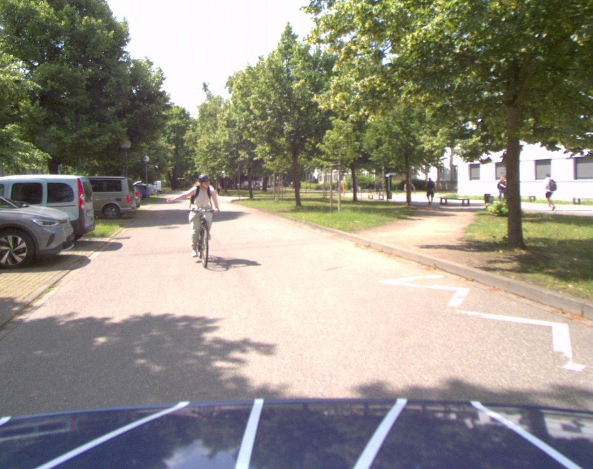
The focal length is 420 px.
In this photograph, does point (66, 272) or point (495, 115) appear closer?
point (66, 272)

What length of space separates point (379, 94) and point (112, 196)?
14864 mm

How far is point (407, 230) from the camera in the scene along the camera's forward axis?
13215 mm

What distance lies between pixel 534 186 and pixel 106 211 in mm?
29126

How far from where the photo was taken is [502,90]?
7.29 meters

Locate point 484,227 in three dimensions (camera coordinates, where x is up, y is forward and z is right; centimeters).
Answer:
(27, 1359, 568)

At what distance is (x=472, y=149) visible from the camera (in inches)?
567

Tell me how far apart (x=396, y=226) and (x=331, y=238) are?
318 cm

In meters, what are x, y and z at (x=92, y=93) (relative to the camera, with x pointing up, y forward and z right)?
(7.77, 21.79, -11.40)

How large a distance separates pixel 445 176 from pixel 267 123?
172 feet

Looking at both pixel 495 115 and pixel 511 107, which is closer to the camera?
pixel 511 107

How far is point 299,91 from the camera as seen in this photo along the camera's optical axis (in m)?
17.3

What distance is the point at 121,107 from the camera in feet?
72.7

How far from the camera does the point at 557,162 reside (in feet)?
98.5

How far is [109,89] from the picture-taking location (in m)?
18.5

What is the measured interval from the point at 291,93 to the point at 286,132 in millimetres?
1954

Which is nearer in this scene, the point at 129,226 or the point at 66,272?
the point at 66,272

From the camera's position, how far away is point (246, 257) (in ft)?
30.5

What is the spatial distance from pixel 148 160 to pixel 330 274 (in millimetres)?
32562

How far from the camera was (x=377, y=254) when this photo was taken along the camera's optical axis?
9.02 meters

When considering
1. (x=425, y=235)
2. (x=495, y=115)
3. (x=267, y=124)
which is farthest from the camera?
(x=267, y=124)

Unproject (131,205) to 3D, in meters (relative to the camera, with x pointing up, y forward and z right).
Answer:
(1.32, 18.67, -7.64)

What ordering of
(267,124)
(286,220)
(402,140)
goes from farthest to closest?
(402,140) > (267,124) > (286,220)
